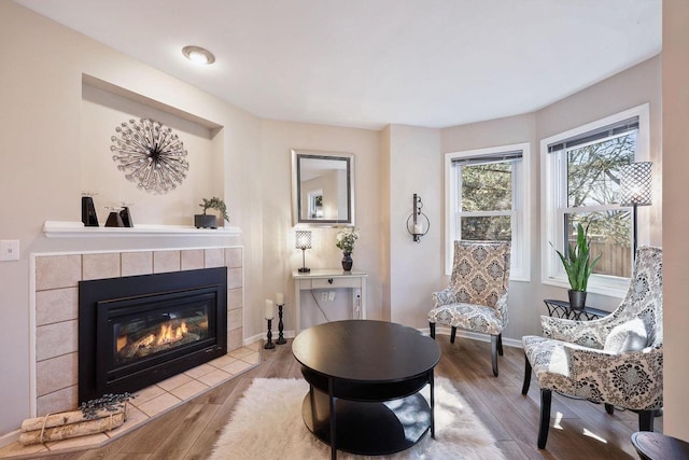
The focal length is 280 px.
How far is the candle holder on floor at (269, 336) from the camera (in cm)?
296.3
